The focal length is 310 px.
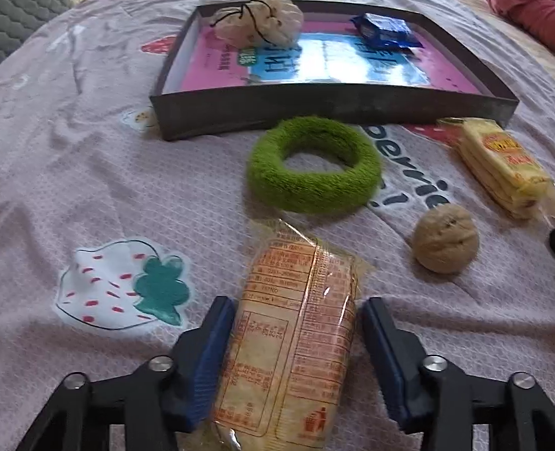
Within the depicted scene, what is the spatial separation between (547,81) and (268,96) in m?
0.457

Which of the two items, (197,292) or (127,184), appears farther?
(127,184)

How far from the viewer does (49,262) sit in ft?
0.429

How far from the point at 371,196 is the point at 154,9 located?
47.4 centimetres

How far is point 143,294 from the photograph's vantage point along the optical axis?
0.125 m

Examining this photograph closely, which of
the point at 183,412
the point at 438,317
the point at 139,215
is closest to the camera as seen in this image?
the point at 183,412

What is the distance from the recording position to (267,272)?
11.0 cm

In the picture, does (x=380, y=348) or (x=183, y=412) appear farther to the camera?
(x=380, y=348)

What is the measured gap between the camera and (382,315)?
0.314ft

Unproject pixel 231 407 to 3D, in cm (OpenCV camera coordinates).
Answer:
(-1.5, 5.5, 8.2)

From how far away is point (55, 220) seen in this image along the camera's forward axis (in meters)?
0.147

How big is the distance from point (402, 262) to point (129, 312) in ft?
0.412

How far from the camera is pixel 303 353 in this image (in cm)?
9.1

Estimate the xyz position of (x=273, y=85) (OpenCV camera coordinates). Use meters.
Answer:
(-0.004, -0.089, 0.182)

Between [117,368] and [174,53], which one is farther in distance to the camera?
[174,53]

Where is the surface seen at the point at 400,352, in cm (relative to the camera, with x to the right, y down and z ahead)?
(3.5, 3.7, 7.9)

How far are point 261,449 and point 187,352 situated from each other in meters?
0.037

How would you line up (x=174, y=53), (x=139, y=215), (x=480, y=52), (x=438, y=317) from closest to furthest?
1. (x=438, y=317)
2. (x=139, y=215)
3. (x=174, y=53)
4. (x=480, y=52)

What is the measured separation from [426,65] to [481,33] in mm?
285

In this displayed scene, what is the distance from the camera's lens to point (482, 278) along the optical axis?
124 millimetres

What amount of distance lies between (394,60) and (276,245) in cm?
26.7

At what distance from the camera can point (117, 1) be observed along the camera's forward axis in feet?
1.503

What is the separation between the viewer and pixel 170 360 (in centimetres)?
7.6
